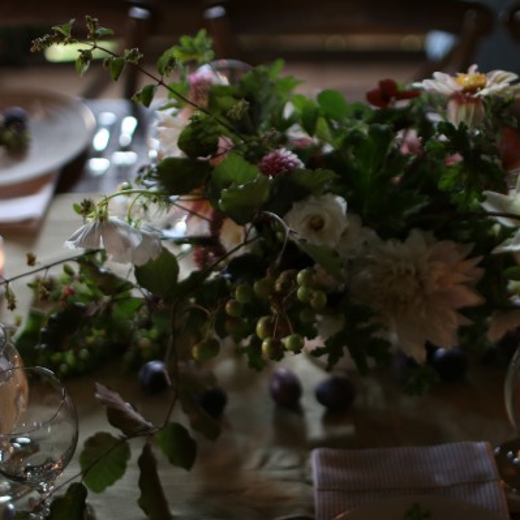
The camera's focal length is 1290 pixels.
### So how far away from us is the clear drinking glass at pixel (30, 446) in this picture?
~113 cm.

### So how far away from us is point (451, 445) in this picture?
~123 cm.

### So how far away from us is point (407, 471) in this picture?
~120 cm.

